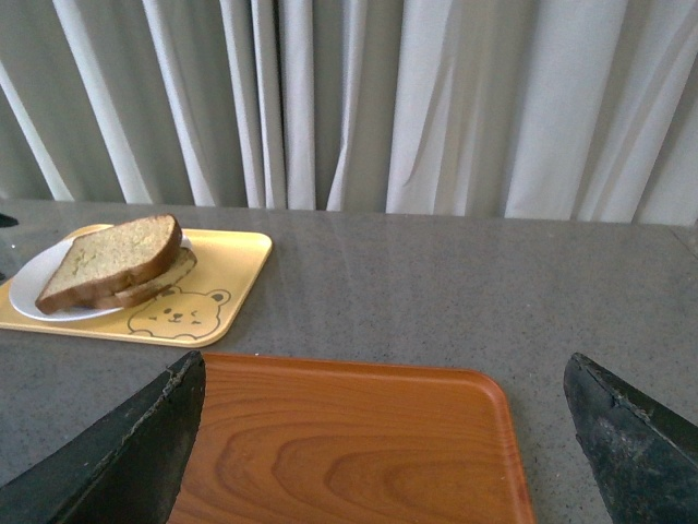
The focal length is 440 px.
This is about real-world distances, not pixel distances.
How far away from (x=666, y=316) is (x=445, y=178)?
32.2cm

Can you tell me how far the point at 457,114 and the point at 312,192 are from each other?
248 mm

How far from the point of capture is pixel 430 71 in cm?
54.0

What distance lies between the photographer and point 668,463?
0.071 meters

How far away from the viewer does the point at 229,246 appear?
24.12 inches

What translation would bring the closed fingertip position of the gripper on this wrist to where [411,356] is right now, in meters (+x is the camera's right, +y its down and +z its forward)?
(0.054, 0.065, 0.329)

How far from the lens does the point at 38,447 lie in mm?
356

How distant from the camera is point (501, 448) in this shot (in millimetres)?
341

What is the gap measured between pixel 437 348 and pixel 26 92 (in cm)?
71.4

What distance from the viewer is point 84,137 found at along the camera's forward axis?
72.3cm

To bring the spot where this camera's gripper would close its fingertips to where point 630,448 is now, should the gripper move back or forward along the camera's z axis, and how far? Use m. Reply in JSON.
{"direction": "back", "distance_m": 0.022}

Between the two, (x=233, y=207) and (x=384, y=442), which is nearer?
(x=384, y=442)

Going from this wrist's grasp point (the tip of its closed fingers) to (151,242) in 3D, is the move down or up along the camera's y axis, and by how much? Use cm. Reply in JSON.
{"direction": "up", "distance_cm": 5.0}

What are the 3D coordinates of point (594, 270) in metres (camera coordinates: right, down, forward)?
(0.312, 0.004, 0.548)

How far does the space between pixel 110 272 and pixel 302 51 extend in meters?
0.360

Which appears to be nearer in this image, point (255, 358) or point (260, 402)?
point (260, 402)

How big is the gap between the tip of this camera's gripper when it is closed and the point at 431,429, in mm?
285

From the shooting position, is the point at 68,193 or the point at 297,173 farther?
the point at 68,193

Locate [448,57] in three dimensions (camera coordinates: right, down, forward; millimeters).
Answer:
(122, -257, 528)

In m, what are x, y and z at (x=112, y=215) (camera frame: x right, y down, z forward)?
(-0.389, -0.085, 0.711)

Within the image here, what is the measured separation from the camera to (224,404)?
1.250 ft

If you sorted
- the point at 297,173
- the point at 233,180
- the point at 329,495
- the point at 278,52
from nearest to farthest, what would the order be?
1. the point at 329,495
2. the point at 278,52
3. the point at 297,173
4. the point at 233,180

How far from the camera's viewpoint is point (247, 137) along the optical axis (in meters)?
0.643

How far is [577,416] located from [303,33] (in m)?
0.572

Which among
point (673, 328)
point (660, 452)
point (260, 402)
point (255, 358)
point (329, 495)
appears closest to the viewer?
point (660, 452)

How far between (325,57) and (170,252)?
1.077 feet

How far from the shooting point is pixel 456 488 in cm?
31.5
